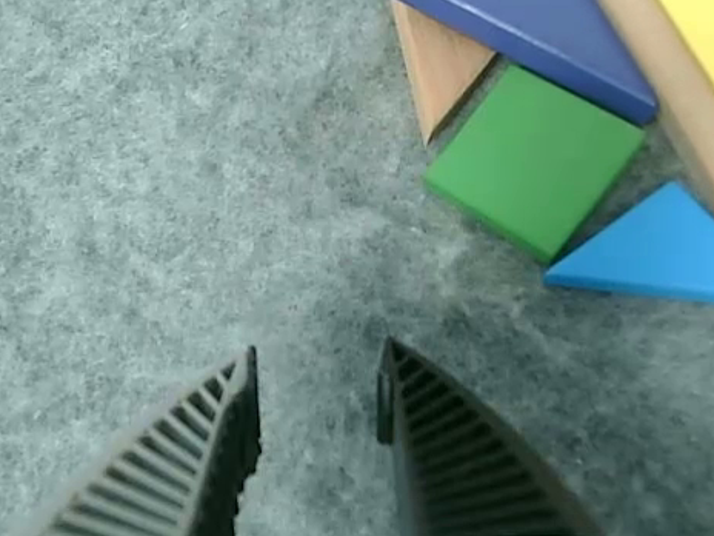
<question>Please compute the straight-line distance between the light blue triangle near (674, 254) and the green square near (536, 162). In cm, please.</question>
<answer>It's about 3.2 cm.</answer>
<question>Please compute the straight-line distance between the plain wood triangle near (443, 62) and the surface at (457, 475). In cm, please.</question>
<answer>It's about 10.2 cm.</answer>
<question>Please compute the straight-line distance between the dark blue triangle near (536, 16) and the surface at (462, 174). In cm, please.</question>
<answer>It's about 4.0 cm.</answer>
